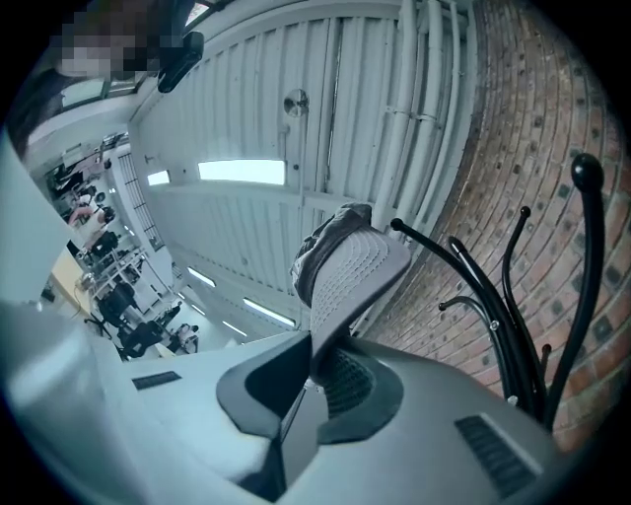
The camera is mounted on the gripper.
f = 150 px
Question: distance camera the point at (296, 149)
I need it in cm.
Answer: approx. 129.9 centimetres

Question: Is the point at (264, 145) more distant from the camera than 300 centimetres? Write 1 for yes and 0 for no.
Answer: 0

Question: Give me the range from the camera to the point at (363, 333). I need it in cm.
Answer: approx. 208.5 centimetres

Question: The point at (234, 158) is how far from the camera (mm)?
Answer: approx. 1549 millimetres

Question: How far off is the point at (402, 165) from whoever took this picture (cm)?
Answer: approx. 109.0 centimetres

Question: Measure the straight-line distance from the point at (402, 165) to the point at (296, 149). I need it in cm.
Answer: approx. 101.3 centimetres

